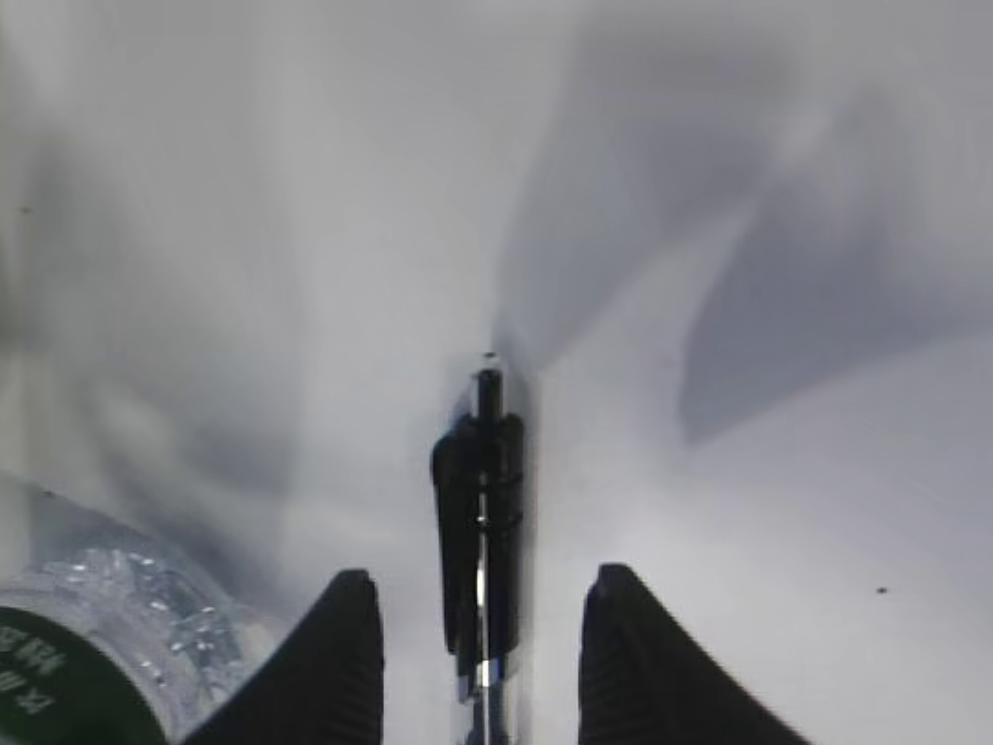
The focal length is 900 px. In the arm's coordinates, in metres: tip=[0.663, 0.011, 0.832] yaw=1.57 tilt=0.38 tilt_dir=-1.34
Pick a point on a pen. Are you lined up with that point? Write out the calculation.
Pen: pixel (481, 487)
Where the gripper would land: (547, 459)
Gap right in the image ≈ -0.009 m
Gap up in the image ≈ -0.003 m
Image right, in the arm's axes = (cos(yaw), sin(yaw)) = (cos(1.57), sin(1.57)) = (0.001, 1.000)
Image up, in the arm's axes = (-sin(yaw), cos(yaw)) = (-1.000, 0.001)
Move = gap right × image right + gap up × image up = -0.009 × (0.001, 1.000) + (-0.003) × (-1.000, 0.001) = (0.003, -0.009) m
Goal = tip + move = (0.663, 0.011) + (0.003, -0.009) = (0.666, 0.002) m
Length of the move = √(0.003² + (-0.009)²) = 0.009 m
Lined up (within 0.02 m)? 0.009 < 0.02, so yes
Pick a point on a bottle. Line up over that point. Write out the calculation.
Bottle: pixel (21, 716)
Where the gripper would land: (547, 459)
Gap right in the image ≈ -0.073 m
Gap up in the image ≈ -0.036 m
Image right, in the arm's axes = (cos(yaw), sin(yaw)) = (cos(1.57), sin(1.57)) = (0.001, 1.000)
Image up, in the arm's axes = (-sin(yaw), cos(yaw)) = (-1.000, 0.001)
Move = gap right × image right + gap up × image up = -0.073 × (0.001, 1.000) + (-0.036) × (-1.000, 0.001) = (0.036, -0.073) m
Goal = tip + move = (0.663, 0.011) + (0.036, -0.073) = (0.699, -0.062) m
Length of the move = √(0.036² + (-0.073)²) = 0.081 m
Lined up before the move (within 0.02 m)? 0.081 ≥ 0.02, so no
